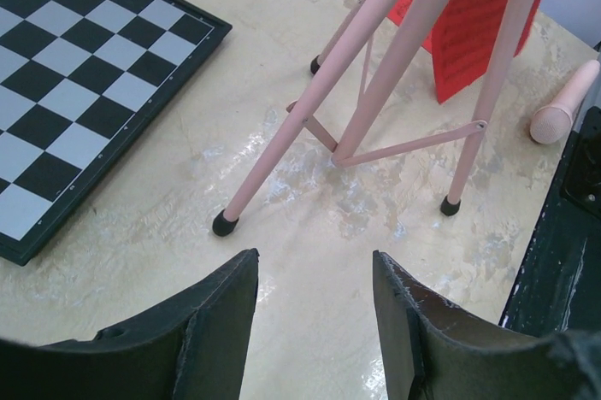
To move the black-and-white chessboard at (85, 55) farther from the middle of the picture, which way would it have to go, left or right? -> Left.
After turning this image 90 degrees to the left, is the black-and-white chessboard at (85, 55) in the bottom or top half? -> Bottom.
